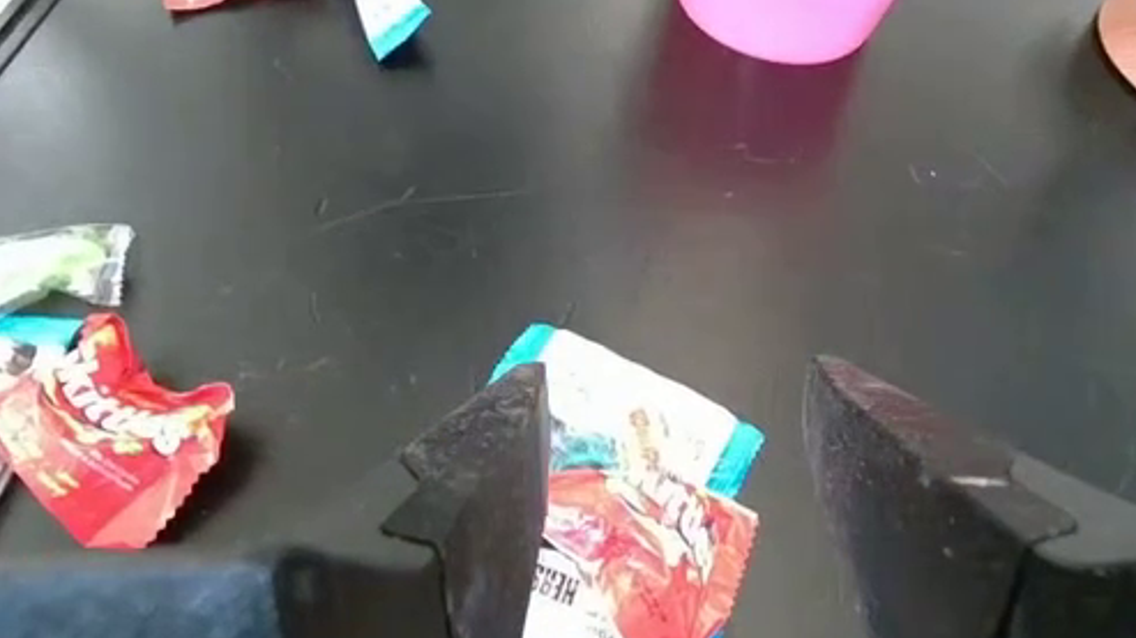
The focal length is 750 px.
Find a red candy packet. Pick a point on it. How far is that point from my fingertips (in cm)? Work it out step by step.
Where the fingertips would meet: pixel (671, 404), depth ≈ 10.9 cm
Red candy packet: pixel (109, 441), depth ≈ 22.3 cm
Ahead = object depth - fingertip depth = 22.3 - 10.9 = 11.4 cm
Right of the fingertips ≈ -15.7 cm
Down from the fingertips ≈ 3.1 cm
Straight-line distance = √(ahead² + right² + down²) = √(11.4² + (-15.7)² + 3.1²) = 19.6 cm
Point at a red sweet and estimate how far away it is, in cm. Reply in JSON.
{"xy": [657, 535], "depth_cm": 21.2}
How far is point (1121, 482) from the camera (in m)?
0.27
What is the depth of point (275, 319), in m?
0.28
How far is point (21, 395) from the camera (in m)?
0.22
